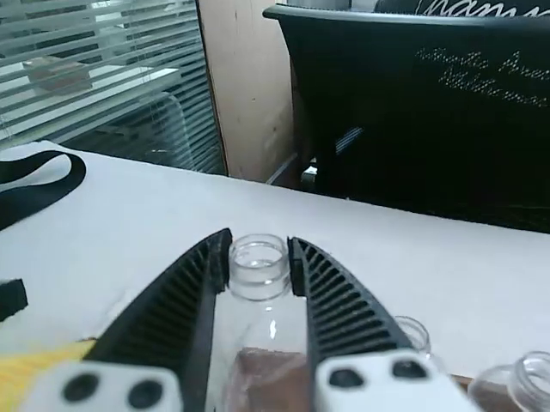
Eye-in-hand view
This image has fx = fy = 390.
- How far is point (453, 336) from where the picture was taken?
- 29.6 centimetres
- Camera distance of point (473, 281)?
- 34.5 centimetres
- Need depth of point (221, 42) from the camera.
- 90.3 centimetres
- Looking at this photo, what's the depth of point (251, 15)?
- 95.6 centimetres
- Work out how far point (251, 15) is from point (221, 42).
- 12.1 centimetres
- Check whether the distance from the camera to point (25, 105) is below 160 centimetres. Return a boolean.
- true
